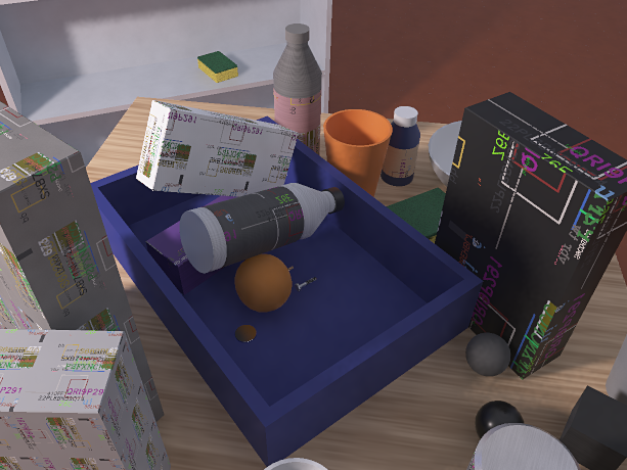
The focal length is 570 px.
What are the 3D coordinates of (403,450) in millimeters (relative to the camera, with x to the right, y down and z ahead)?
(81, 195, 518)

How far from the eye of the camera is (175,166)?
0.599m

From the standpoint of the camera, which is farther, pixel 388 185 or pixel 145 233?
pixel 388 185

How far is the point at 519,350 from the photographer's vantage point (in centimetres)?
56.1

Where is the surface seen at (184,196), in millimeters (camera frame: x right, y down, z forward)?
(-170, -51, 758)

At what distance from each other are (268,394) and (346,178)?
272 millimetres

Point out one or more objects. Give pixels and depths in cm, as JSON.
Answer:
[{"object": "cup", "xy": [358, 156], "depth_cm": 69.6}, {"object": "bottle", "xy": [254, 224], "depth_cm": 57.4}, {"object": "box", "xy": [533, 223], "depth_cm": 48.4}]

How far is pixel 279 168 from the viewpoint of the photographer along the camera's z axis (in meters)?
0.696

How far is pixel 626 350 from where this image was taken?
1.706 ft

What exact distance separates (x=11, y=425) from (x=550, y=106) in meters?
2.205

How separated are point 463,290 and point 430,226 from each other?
0.149 m

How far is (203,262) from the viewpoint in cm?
56.9

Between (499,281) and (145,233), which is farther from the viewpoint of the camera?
(145,233)

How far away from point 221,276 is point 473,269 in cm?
28.2

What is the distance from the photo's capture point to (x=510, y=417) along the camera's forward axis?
1.632 feet

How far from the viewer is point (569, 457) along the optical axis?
40.1cm

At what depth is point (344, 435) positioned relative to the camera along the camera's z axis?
52.8 centimetres

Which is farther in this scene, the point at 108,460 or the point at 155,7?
the point at 155,7
